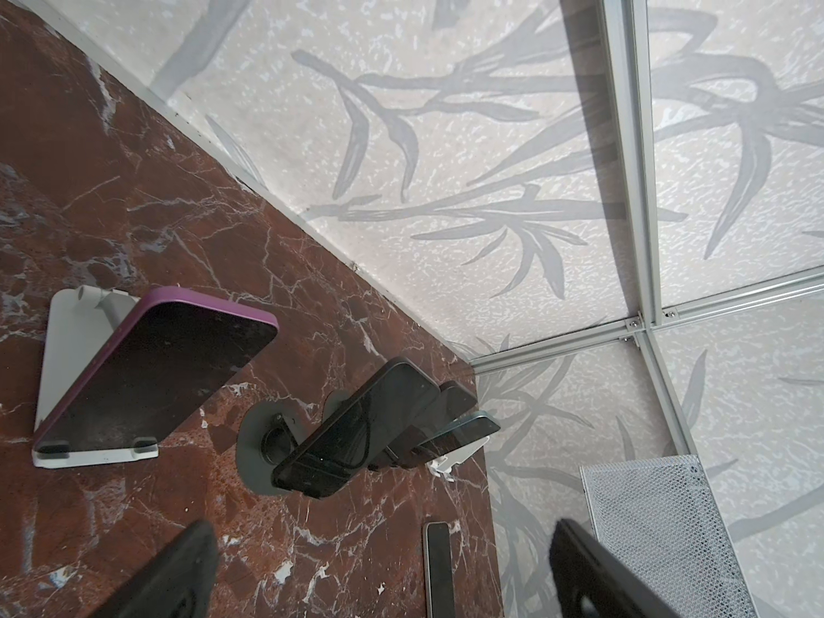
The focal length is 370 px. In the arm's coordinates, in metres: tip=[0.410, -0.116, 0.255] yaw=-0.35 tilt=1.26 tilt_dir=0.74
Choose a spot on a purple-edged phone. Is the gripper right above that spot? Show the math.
Purple-edged phone: at (185, 338)
Spot straight below the gripper: (29, 563)
Error right in the picture: about -0.013 m (measured parallel to the ground, though from here the point appears right of the landing spot)
Error up in the picture: about 0.087 m
Picture right, in the arm's axes = (cos(yaw), sin(yaw)) = (cos(-0.35), sin(-0.35)) = (0.939, -0.343)
Picture up, in the arm's axes = (-sin(yaw), cos(yaw)) = (0.343, 0.939)
Move = error right * picture right + error up * picture up = -0.013 * (0.939, -0.343) + 0.087 * (0.343, 0.939) = (0.018, 0.086) m
Target = tip + move = (0.410, -0.116) + (0.018, 0.086) = (0.428, -0.030) m
Distance to move = sqrt(0.018^2 + 0.086^2) = 0.088 m
Lined up (within 0.02 m)? 0.088 >= 0.02, so no
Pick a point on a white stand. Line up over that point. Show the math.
White stand: at (86, 313)
Spot straight below the gripper: (29, 563)
Error right in the picture: about -0.027 m (measured parallel to the ground, though from here the point appears right of the landing spot)
Error up in the picture: about 0.139 m
Picture right, in the arm's axes = (cos(yaw), sin(yaw)) = (cos(-0.35), sin(-0.35)) = (0.939, -0.343)
Picture up, in the arm's axes = (-sin(yaw), cos(yaw)) = (0.343, 0.939)
Move = error right * picture right + error up * picture up = -0.027 * (0.939, -0.343) + 0.139 * (0.343, 0.939) = (0.022, 0.140) m
Target = tip + move = (0.410, -0.116) + (0.022, 0.140) = (0.432, 0.024) m
Distance to move = sqrt(0.022^2 + 0.140^2) = 0.142 m
Lined up to begin with (within 0.02 m)? 0.142 >= 0.02, so no
